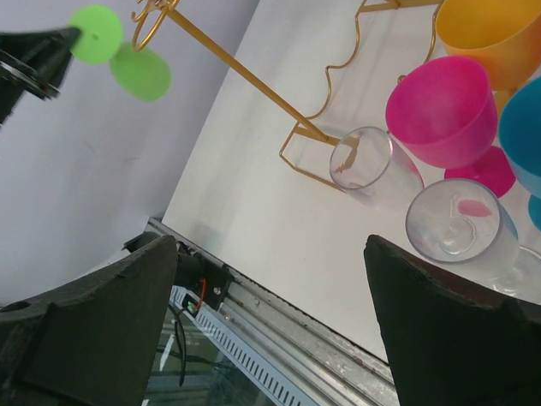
Prompt: I'm trying to tell which is farther from the camera, the spot at pixel (202, 91) or the spot at pixel (386, 44).
Response: It's the spot at pixel (202, 91).

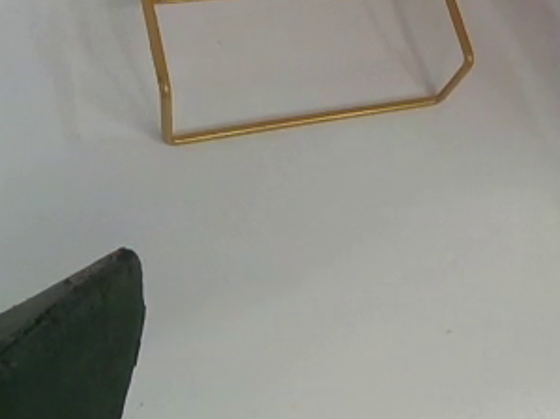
Prompt: I'm trying to tell which is farther from the camera, the spot at pixel (265, 332) or the spot at pixel (40, 333).
Response: It's the spot at pixel (265, 332).

